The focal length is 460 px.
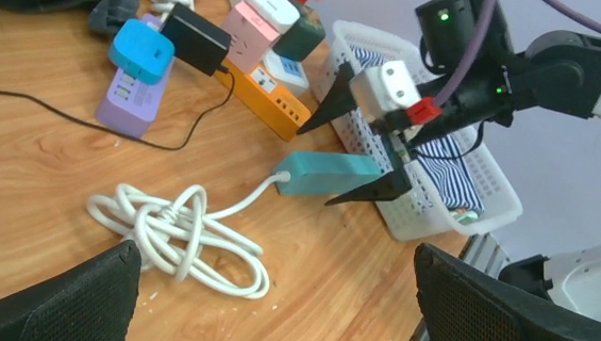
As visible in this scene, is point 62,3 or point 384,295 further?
point 384,295

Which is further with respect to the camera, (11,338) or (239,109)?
(239,109)

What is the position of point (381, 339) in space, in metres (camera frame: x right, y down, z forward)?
(0.091, 0.191, 0.517)

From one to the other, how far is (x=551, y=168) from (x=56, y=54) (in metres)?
0.752

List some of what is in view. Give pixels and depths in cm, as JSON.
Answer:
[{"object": "blue square plug", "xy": [142, 50], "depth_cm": 45.2}, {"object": "orange socket strip", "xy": [269, 98], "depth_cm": 58.2}, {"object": "purple socket strip", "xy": [128, 98], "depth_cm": 42.7}, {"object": "black adapter", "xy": [198, 37], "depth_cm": 48.9}]

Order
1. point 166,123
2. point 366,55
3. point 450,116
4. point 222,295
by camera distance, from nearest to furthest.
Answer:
point 222,295 → point 450,116 → point 166,123 → point 366,55

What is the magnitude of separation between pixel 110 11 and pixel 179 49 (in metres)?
0.088

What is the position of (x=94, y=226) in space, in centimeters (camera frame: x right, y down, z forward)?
(-17.0, 4.6, 36.8)

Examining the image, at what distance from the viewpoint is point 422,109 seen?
377 mm

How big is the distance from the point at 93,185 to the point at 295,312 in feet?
0.748

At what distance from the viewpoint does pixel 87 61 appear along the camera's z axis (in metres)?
0.460

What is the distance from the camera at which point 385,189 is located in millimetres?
441

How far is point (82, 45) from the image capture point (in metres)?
0.468

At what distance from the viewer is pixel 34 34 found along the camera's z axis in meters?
0.435

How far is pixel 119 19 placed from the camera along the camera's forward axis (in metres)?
0.477

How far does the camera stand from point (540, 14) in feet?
2.417

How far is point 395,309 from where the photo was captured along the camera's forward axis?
562 millimetres

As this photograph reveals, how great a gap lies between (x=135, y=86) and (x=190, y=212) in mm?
152
